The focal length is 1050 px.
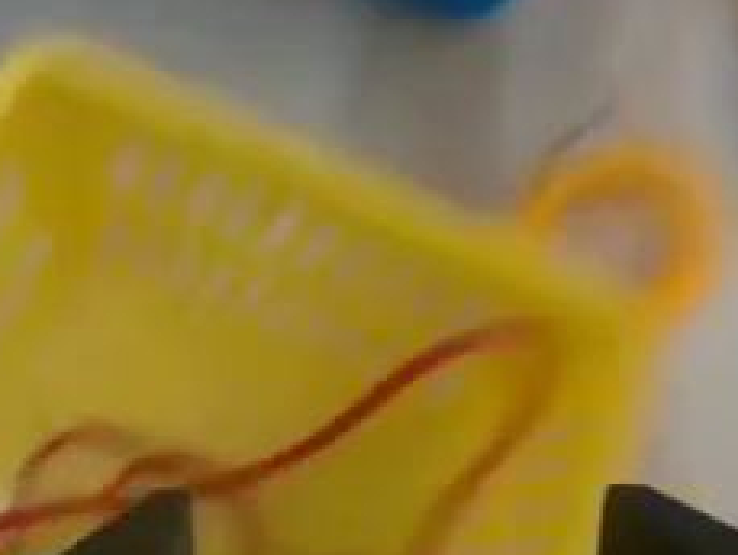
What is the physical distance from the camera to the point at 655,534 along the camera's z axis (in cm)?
9.3

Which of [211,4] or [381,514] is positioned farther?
[211,4]

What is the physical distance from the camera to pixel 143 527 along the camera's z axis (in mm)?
91

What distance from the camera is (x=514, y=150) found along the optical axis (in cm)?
24.7

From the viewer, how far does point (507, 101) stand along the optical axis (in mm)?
252

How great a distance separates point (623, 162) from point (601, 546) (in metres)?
0.153

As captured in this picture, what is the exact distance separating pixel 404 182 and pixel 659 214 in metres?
0.061

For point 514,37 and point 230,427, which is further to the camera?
point 514,37

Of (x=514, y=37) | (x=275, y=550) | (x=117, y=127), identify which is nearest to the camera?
(x=117, y=127)

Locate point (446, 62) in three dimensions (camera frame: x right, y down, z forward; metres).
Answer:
(0.018, -0.050, 0.251)

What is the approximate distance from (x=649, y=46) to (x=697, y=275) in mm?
62

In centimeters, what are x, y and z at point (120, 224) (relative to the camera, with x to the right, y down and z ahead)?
(-4.6, -1.0, 19.2)

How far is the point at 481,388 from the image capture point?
0.199 meters

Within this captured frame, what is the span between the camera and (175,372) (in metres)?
0.207

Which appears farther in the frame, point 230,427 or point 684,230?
point 684,230

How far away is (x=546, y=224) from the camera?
0.238 metres

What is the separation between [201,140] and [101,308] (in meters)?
0.056

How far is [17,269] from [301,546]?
0.075m

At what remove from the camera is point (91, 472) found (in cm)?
19.6

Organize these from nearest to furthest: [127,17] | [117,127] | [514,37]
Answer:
[117,127], [127,17], [514,37]

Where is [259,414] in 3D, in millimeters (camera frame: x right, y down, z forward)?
(-22, 28, 208)

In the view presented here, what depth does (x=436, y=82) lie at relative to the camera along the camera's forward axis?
0.816 feet
